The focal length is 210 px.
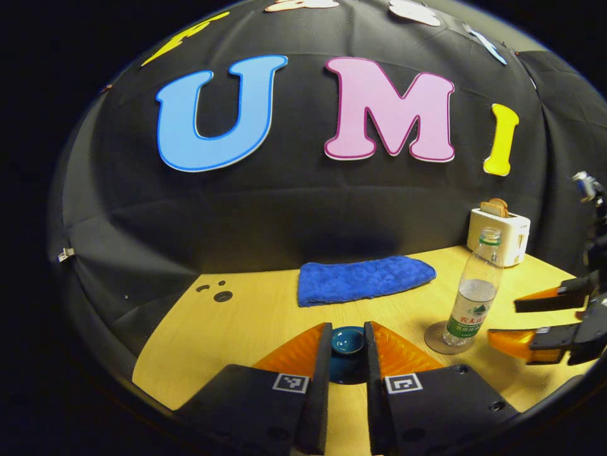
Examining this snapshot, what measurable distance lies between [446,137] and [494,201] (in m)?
0.310

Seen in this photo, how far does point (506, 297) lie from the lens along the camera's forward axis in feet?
0.869

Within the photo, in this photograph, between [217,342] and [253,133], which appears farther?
[253,133]

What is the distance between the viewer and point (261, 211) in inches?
18.70

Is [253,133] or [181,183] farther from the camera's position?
[181,183]

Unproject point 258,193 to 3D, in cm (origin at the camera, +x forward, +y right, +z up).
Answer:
(45.1, -10.5, 8.9)

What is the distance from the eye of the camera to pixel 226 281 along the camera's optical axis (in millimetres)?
563

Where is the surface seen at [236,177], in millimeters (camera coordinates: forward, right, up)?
(428, -154, 127)

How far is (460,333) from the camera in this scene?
0.194m

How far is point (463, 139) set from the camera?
1.265 ft

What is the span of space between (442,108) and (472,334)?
0.591 m

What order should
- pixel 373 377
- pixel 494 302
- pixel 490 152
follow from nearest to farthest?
pixel 373 377, pixel 494 302, pixel 490 152

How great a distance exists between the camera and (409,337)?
27.0cm

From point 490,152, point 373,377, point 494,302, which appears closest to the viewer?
point 373,377

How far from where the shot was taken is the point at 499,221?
1.209 ft

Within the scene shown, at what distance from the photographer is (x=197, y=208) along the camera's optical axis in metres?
0.458

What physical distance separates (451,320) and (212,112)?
637 millimetres

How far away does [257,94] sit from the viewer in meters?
0.343

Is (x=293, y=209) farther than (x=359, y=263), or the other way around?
(x=359, y=263)

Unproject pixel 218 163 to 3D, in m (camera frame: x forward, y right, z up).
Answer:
(0.401, -0.193, 0.158)

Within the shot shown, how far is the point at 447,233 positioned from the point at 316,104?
1.864 feet

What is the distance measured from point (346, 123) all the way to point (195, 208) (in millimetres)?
417

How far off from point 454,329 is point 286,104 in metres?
0.567
